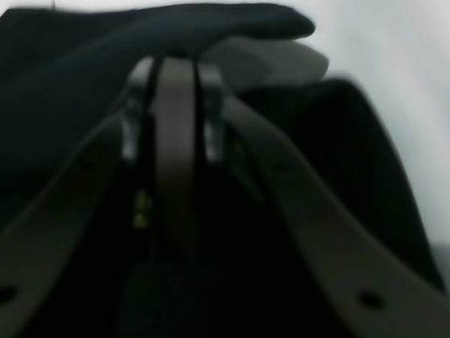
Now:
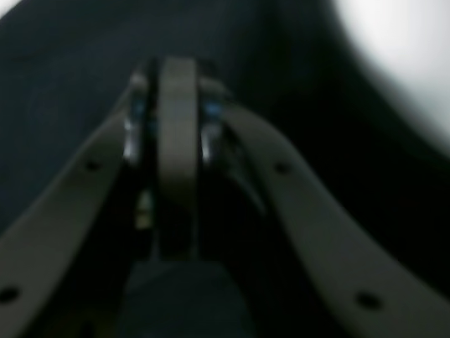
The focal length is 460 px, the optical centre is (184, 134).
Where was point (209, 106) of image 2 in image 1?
on the gripper
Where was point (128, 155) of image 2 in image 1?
on the gripper
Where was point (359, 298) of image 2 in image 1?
on the gripper
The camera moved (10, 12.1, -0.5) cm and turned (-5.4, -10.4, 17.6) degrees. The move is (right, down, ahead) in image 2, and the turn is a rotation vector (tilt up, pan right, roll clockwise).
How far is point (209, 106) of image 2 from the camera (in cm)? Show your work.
Same point in image 1: it moves with the camera, so can't triangulate
Estimated depth ≈ 9.8 cm
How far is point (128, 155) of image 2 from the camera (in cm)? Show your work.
Same point in image 1: it moves with the camera, so can't triangulate
Estimated depth ≈ 8.9 cm
